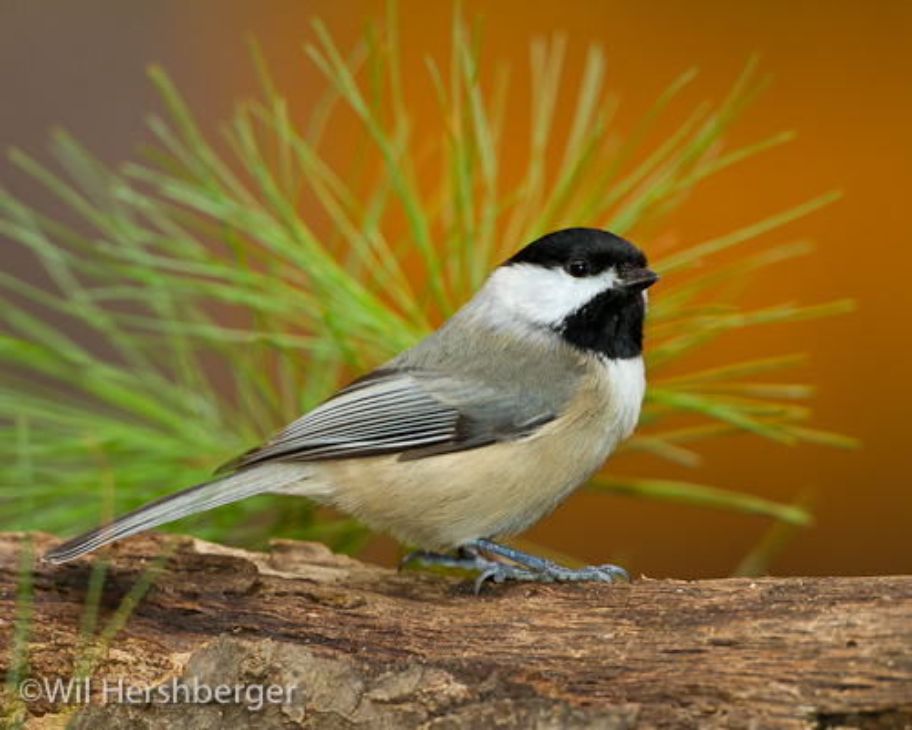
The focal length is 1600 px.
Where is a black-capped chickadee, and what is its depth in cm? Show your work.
Location: (466, 420)
Edge pixels: (55, 563), (657, 278)
Size in pixels = √((657 − 55)² + (563 − 278)²) = 666 px
Actual size ≈ 12.0 cm
Depth = focal length × actual size / size in pixels = 1600 × 12.0 / 666 = 28.8 cm
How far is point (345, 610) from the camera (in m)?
0.262
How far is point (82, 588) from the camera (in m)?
0.267
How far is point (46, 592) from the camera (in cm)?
26.5
